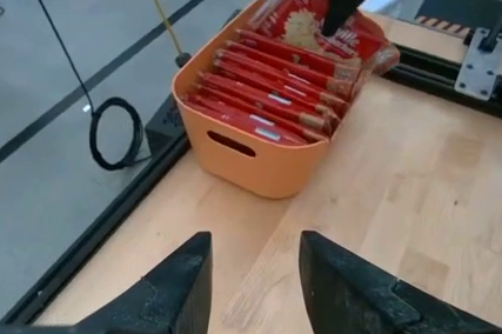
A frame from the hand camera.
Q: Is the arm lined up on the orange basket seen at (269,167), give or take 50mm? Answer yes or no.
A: no
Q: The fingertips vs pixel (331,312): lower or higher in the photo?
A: higher
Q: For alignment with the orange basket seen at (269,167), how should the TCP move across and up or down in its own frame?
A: 37mm to the right; 64mm down
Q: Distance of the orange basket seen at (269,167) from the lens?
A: 406mm
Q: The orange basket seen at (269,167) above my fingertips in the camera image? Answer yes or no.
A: yes
